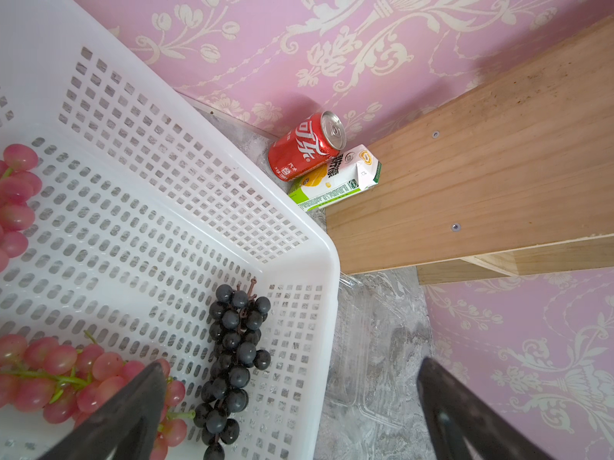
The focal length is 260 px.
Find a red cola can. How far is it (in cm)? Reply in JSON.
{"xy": [306, 148], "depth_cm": 35.7}
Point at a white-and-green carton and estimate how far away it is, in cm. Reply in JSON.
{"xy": [337, 179], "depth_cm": 36.9}
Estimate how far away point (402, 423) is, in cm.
51.0
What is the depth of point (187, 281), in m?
0.283
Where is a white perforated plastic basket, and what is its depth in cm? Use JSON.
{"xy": [166, 199], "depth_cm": 28.1}
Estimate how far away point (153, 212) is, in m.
0.277
